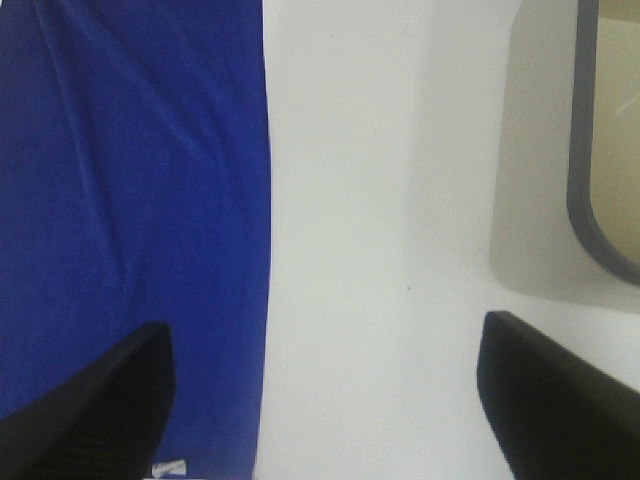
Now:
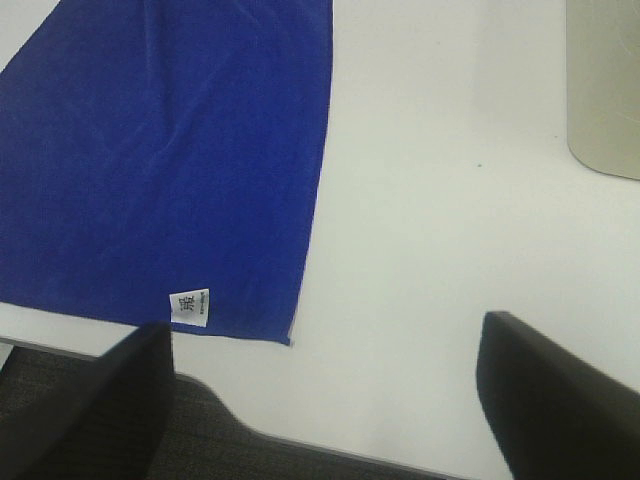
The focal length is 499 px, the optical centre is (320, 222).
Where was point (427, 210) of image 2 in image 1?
[361, 342]
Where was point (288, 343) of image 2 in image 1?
out of view
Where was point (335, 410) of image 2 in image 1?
out of view
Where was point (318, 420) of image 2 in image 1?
out of view
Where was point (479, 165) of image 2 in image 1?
[408, 287]
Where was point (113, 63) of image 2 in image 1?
[54, 189]
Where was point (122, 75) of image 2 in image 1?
[66, 204]
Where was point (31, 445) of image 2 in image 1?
on the gripper
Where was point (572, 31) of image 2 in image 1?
[509, 113]
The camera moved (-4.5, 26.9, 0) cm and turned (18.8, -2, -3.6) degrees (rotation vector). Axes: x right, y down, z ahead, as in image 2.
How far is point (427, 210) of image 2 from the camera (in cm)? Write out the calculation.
Same point in image 1: (361, 342)
Lens distortion: small
With the camera's turn undone = (361, 342) rotated by (-18.8, 2, 3.6) degrees = (372, 542)
Shift in y = 542 - 210 = 332 px
Pixels from centre = 542 - 222 = 320 px
Depth = (focal length * move down - pixels from centre * move ahead) / shift = (499 * 26.9 - 320 * 0) / 332 = (13423.1 - 0) / 332 = 13423.1 / 332 = 40.4 cm
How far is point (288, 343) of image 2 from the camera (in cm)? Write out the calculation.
Same point in image 1: out of view, so can't triangulate
Estimated depth: about 34.6 cm
